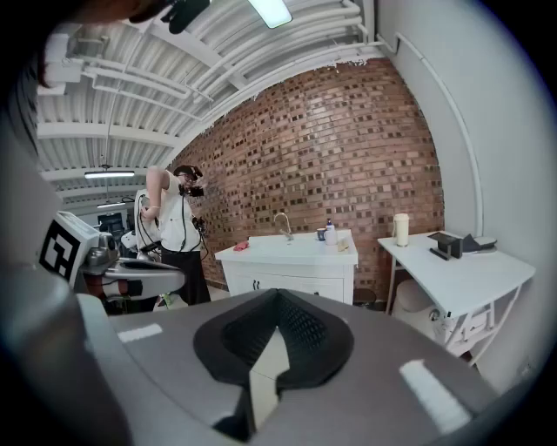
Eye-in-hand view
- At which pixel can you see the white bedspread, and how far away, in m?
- no white bedspread in view
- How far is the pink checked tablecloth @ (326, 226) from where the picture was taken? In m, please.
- pink checked tablecloth not found
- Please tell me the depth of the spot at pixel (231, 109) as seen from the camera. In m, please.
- 1.290 meters
